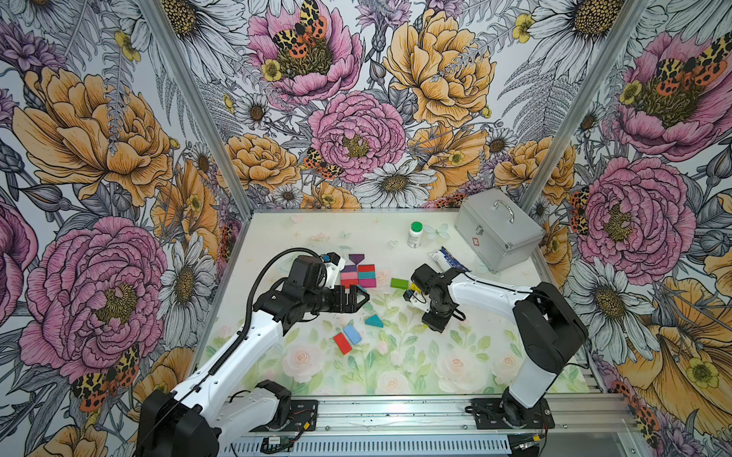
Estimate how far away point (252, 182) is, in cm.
117.2
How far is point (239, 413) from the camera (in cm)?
53.6
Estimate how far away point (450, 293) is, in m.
0.662
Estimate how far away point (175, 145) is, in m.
0.825
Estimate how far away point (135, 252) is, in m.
0.686
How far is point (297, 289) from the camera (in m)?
0.608
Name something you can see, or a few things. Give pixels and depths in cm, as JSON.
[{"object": "silver metal case", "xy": [485, 221], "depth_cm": 99.2}, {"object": "white bottle green cap", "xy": [413, 239], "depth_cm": 107.7}]
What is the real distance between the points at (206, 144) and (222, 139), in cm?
5.4
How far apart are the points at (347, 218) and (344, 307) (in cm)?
60.9
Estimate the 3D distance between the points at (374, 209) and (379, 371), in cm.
68.0
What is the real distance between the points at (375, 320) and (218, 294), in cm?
58.6
